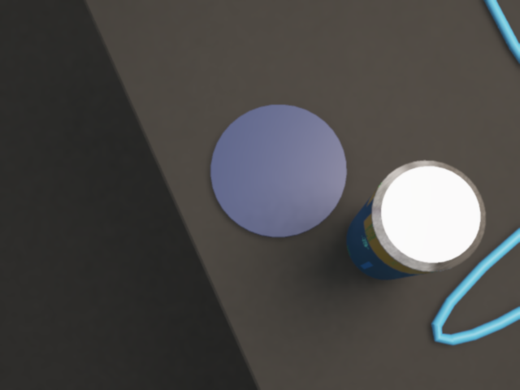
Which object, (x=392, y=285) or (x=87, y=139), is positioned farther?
(x=87, y=139)

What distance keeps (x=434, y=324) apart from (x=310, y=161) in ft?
0.459

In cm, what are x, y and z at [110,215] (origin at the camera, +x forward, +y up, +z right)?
(106.2, -4.0, -28.5)

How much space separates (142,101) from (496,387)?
321 millimetres

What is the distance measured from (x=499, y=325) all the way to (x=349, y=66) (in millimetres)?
210

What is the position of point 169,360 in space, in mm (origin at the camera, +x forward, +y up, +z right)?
(1006, -300, -164)

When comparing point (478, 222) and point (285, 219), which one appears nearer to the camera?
point (478, 222)

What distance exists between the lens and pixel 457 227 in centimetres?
25.7

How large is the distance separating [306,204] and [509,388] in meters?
0.182

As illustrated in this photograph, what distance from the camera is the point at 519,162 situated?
0.395m

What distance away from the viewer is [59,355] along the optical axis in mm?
1019

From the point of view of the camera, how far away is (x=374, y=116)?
407 mm

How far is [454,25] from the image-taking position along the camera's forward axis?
1.367ft

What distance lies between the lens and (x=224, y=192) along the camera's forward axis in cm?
39.9

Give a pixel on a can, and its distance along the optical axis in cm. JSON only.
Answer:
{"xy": [417, 223], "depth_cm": 25.8}

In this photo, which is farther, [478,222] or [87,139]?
[87,139]

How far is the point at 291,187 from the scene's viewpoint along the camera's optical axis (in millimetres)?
397

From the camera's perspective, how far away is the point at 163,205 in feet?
3.475
